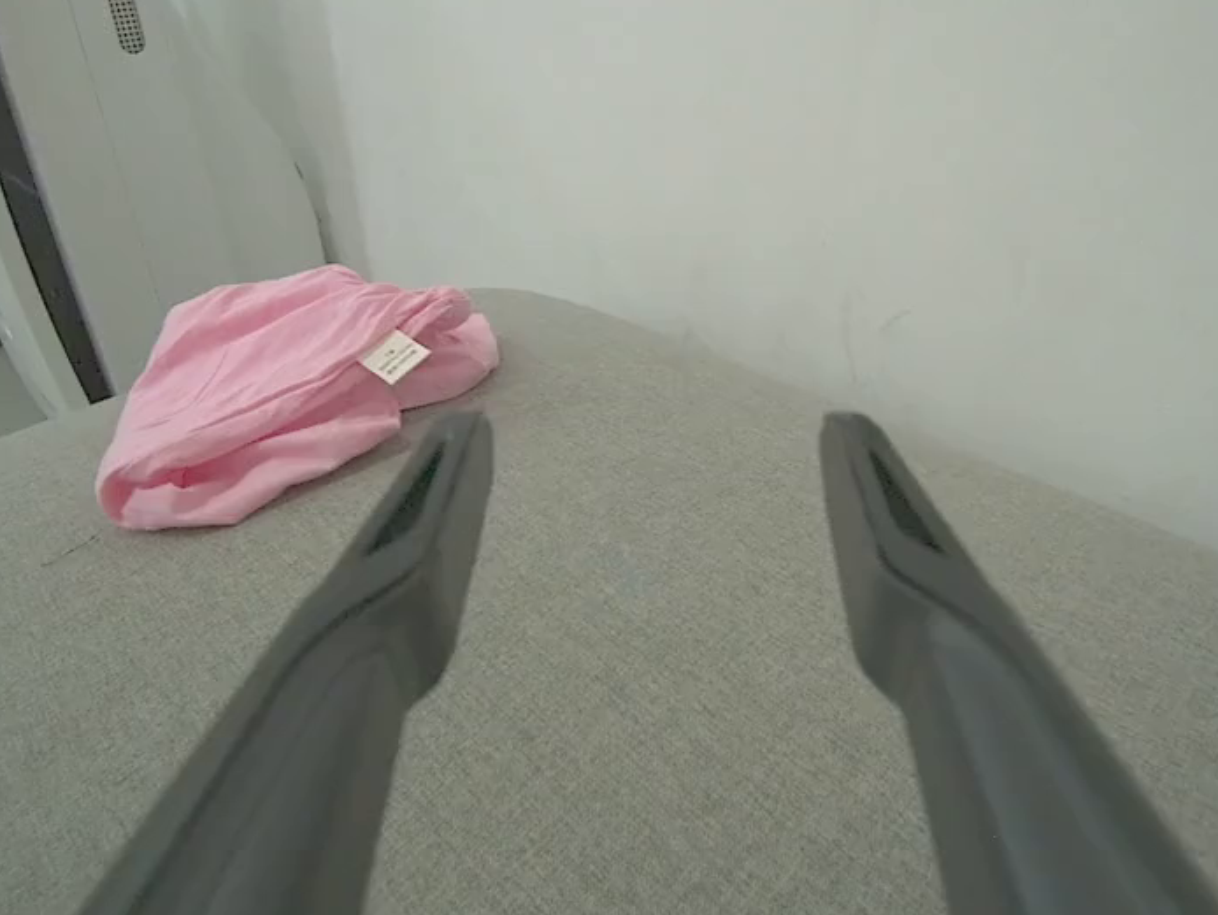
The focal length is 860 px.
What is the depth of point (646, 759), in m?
0.252
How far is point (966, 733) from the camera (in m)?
0.071
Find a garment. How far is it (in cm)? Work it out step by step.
Location: (272, 392)
Opposite edges: (99, 471), (445, 286)
Span in the image = √((445 - 99)² + (471 - 286)²) = 392 px
Real span ≈ 18.1 cm
Distance = focal length · real span / span in the image = 860 · 18.1 / 392 = 39.7 cm
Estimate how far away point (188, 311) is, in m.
0.457
